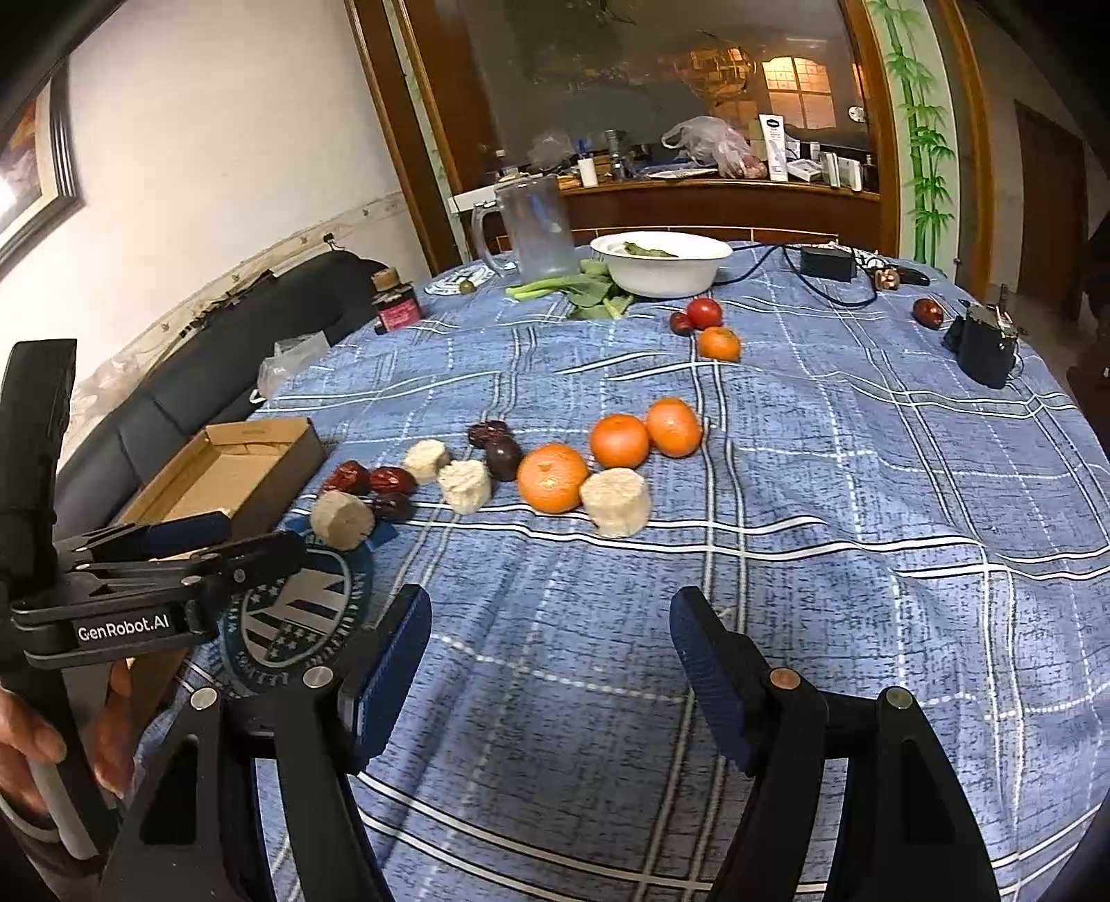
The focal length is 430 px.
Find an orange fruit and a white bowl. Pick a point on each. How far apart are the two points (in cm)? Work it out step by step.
Orange fruit: at (553, 474), depth ≈ 21.0 cm
White bowl: at (687, 273), depth ≈ 36.7 cm
Offset in the image plane ≈ 24.0 cm
Depth offset = 36.7 - 21.0 = 15.7 cm
Total distance = √(offset in the image plane² + depth offset²) = √(24.0² + 15.7²) = 28.7 cm
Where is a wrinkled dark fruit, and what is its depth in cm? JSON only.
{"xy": [387, 477], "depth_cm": 25.5}
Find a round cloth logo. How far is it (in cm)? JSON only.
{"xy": [286, 628], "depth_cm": 20.2}
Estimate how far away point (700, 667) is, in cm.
8.4
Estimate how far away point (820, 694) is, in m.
0.06
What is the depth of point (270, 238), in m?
1.08
